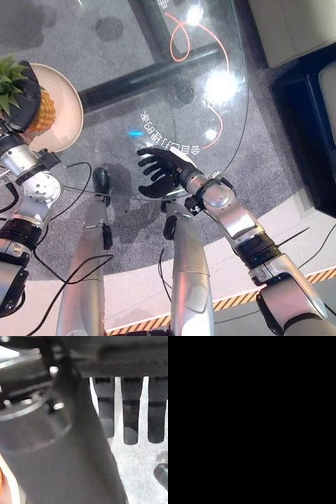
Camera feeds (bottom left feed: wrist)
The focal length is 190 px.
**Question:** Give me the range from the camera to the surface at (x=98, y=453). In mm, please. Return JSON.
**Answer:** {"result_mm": 68}

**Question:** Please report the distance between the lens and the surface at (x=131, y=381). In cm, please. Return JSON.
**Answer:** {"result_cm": 12.6}

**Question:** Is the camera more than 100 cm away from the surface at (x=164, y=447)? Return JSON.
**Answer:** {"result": false}

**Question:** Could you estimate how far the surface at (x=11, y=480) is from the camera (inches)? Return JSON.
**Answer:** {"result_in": 12.5}

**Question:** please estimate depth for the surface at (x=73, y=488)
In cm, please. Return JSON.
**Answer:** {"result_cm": 6.6}

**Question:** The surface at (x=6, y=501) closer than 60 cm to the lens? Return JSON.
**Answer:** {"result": true}

